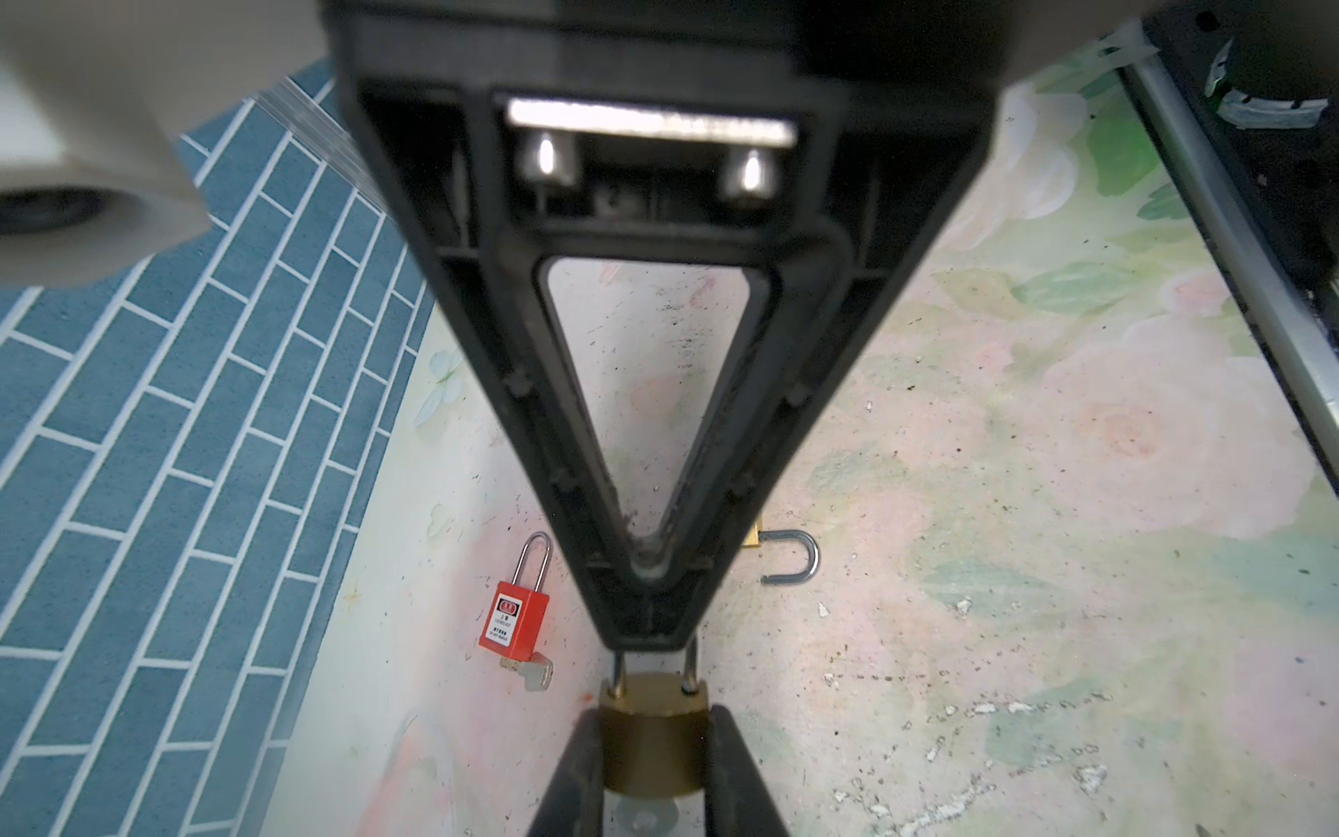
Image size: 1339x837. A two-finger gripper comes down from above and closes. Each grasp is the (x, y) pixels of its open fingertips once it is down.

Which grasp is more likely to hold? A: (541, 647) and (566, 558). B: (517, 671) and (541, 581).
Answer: B

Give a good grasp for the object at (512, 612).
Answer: [[497, 686], [545, 561]]

